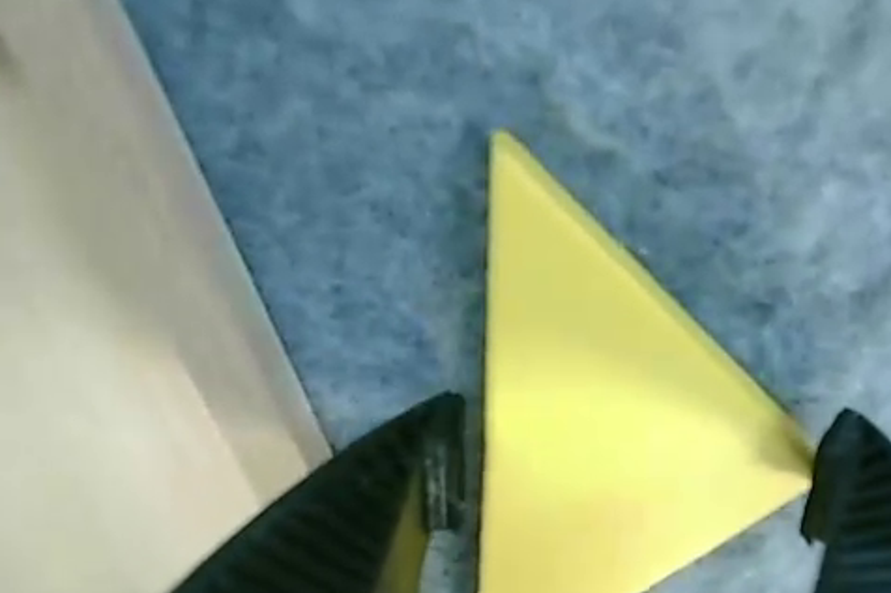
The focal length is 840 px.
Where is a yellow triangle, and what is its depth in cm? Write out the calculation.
Position in the image: (639, 449)
Edges: (486, 408), (787, 416)
Size in the image = √((787 - 486)² + (416 - 408)²) = 301 px
True size ≈ 4.1 cm
Distance = focal length · true size / size in the image = 840 · 4.1 / 301 = 11.4 cm
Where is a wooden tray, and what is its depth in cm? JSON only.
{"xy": [107, 410], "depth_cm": 12.3}
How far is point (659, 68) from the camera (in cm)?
10.0
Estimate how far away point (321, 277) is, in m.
0.114
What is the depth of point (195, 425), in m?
0.125
